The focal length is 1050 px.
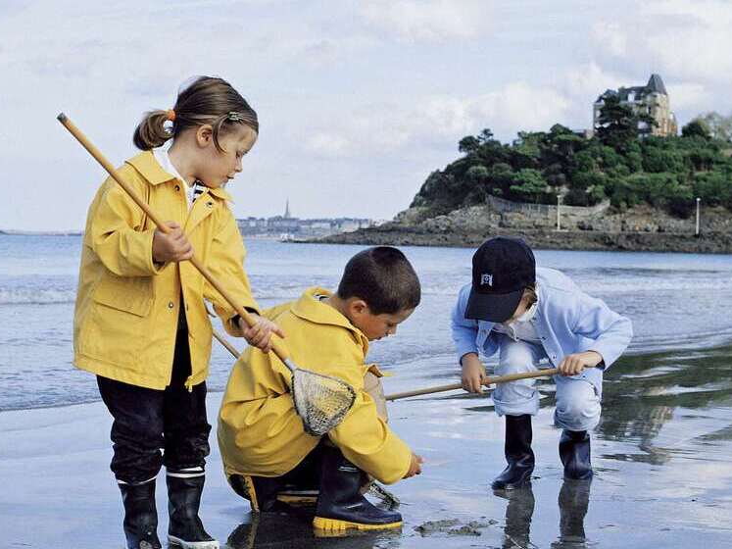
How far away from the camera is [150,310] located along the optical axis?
9.12 feet

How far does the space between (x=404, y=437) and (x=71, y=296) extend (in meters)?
10.4

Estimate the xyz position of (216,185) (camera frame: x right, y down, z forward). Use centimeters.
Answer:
(-42, -25, 299)

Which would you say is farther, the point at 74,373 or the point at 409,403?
the point at 74,373

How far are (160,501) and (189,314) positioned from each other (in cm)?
85

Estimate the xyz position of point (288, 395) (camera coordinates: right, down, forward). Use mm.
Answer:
(-220, 344, 3001)

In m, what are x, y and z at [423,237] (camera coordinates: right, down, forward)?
(4.12, -2.62, 75.14)

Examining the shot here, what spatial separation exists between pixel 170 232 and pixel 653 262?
1601 inches

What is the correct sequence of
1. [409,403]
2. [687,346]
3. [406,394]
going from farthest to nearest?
[687,346], [409,403], [406,394]

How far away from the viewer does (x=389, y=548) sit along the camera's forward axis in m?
2.97

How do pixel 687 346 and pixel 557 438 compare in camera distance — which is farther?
pixel 687 346

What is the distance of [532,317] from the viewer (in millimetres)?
3823

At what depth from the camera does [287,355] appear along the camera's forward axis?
9.59 ft

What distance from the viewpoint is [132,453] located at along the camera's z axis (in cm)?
281

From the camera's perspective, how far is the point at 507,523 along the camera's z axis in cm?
324

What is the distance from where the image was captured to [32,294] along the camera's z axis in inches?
550

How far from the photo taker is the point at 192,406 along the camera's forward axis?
2975 mm

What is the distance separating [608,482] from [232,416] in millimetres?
1458

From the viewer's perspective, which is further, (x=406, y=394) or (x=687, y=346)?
(x=687, y=346)

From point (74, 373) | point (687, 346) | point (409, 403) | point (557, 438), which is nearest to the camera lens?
point (557, 438)

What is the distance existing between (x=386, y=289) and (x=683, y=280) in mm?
20508

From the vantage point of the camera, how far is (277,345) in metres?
2.86

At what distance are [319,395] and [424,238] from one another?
235 feet
